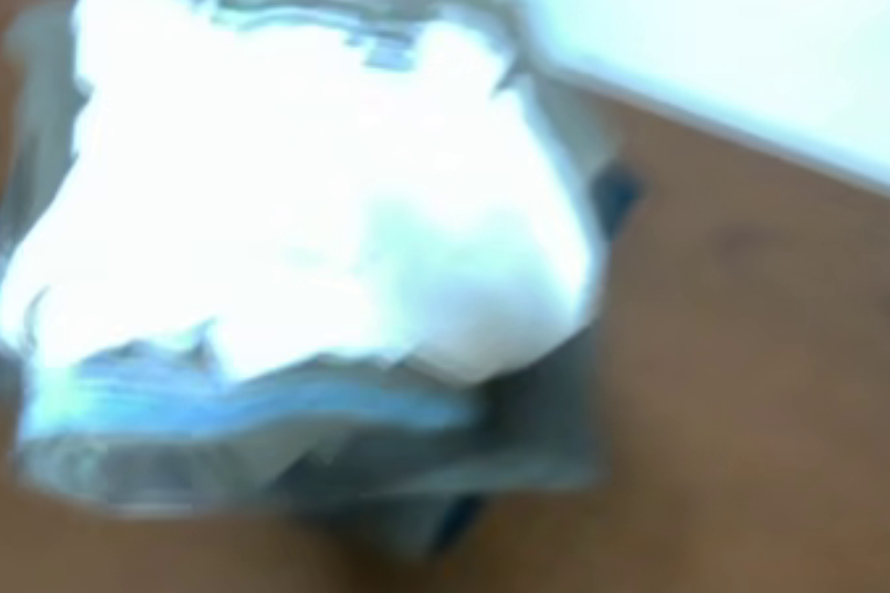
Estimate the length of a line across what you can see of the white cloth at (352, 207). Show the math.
Actual size ≈ 22.3 cm
Endpoints: (76, 162), (602, 249)
Size in pixels = √((602 − 76)² + (249 − 162)²) = 533 px
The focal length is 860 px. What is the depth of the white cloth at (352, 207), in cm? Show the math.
Depth = focal length × actual size / size in pixels = 860 × 22.3 / 533 = 36.0 cm
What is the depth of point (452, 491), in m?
0.36
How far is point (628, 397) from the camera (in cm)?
46.1
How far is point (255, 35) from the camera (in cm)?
38.5
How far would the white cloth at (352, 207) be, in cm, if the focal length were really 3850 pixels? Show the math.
Depth = focal length × actual size / size in pixels = 3850 × 22.3 / 533 = 161.1 cm
